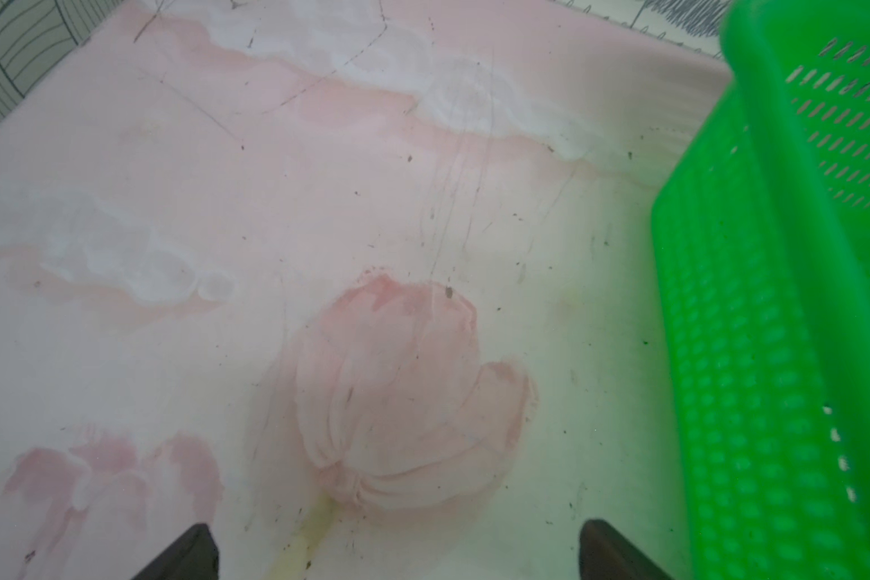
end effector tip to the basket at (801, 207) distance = 5.9 inches
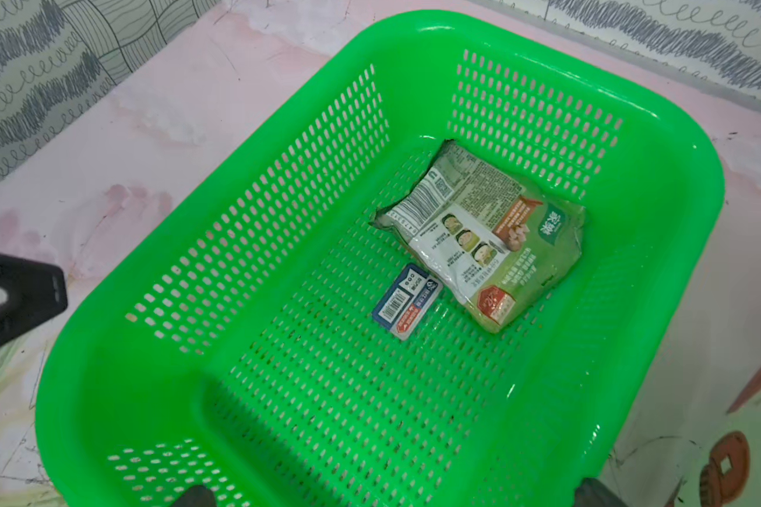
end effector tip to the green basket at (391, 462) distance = 7.2 inches
